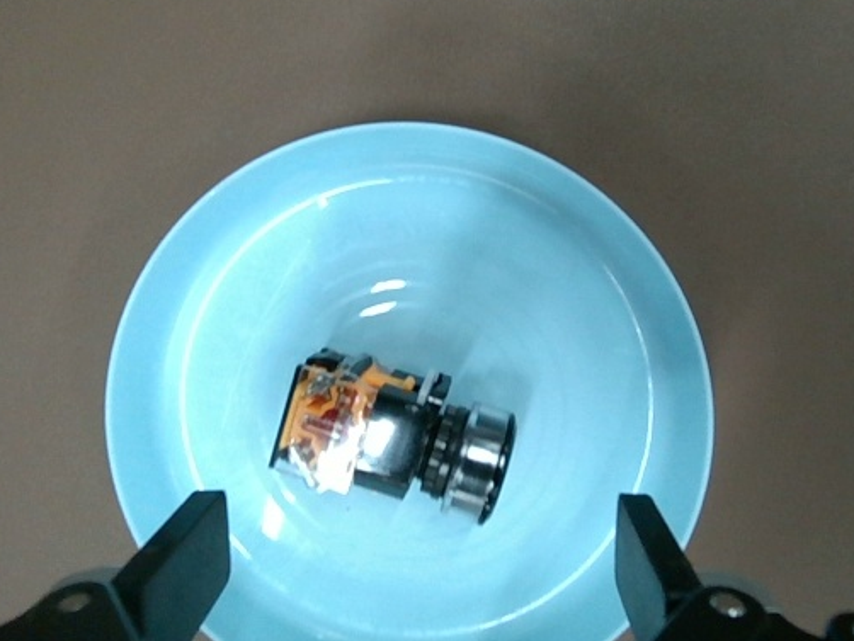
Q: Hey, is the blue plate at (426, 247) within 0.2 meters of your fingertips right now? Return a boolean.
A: true
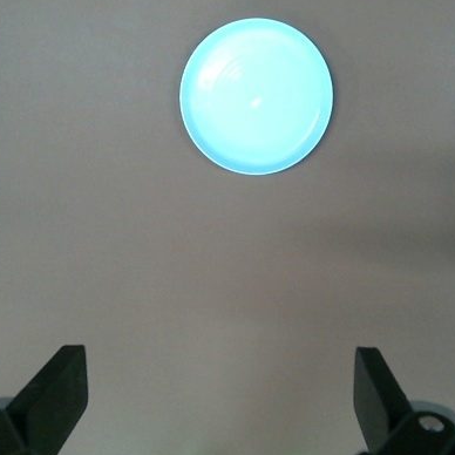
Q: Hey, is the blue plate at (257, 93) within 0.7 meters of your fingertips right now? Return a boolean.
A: true
